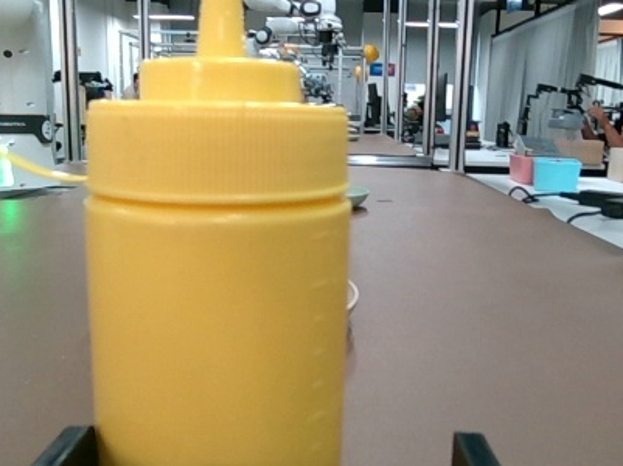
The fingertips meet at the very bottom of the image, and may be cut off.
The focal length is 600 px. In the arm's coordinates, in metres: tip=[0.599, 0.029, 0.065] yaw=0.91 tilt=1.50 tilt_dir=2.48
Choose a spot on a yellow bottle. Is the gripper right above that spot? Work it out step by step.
Yellow bottle: at (218, 215)
Where the gripper would land: below the image
Offset right in the image: about -0.010 m
Offset up in the image: about -0.032 m (measured parallel to the ground, though from here the point appears above the landing spot)
Image right, in the arm's axes = (cos(yaw), sin(yaw)) = (cos(0.91), sin(0.91)) = (0.614, 0.790)
Image up, in the arm's axes = (-sin(yaw), cos(yaw)) = (-0.790, 0.614)
Move = offset right * image right + offset up * image up = -0.010 * (0.614, 0.790) + (-0.032) * (-0.790, 0.614) = (0.019, -0.028) m
Target = tip + move = (0.599, 0.029) + (0.019, -0.028) = (0.618, 0.001) m
Distance to move = sqrt(0.019^2 + (-0.028)^2) = 0.034 m
Lined up (within 0.02 m)? 0.034 >= 0.02, so no
